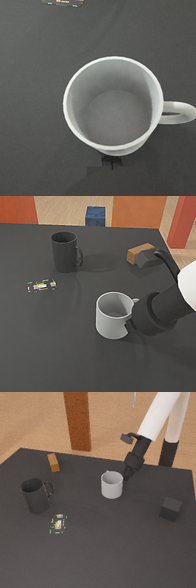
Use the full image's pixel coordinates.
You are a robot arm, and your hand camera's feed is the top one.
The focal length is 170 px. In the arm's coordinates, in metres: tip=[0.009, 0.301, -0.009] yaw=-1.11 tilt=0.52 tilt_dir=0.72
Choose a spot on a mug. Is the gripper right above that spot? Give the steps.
Mug: at (118, 105)
Going straight down, the gripper lands at: (114, 167)
Gap right in the image ≈ 0.008 m
Gap up in the image ≈ 0.075 m
Image right, in the arm's axes = (cos(yaw), sin(yaw)) = (cos(-1.11), sin(-1.11)) = (0.445, -0.896)
Image up, in the arm's axes = (-sin(yaw), cos(yaw)) = (0.896, 0.445)
Move = gap right × image right + gap up × image up = 0.008 × (0.445, -0.896) + 0.075 × (0.896, 0.445) = (0.071, 0.026) m
New position = tip + move = (0.009, 0.301) + (0.071, 0.026) = (0.080, 0.327) m
Length of the move = √(0.071² + 0.026²) = 0.076 m
Lined up (within 0.02 m)? 0.076 ≥ 0.02, so no
